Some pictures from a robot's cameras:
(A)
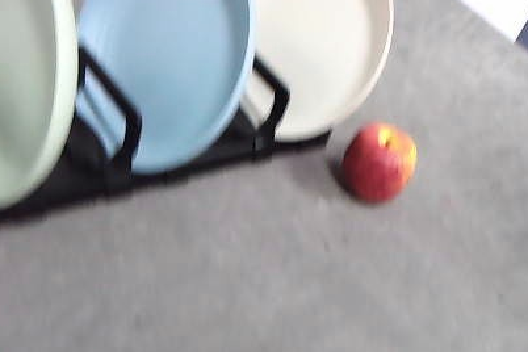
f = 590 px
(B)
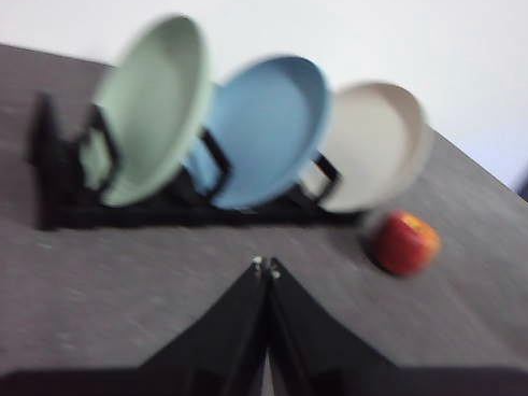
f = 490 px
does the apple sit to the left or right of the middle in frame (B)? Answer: Right.
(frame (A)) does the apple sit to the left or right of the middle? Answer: Right.
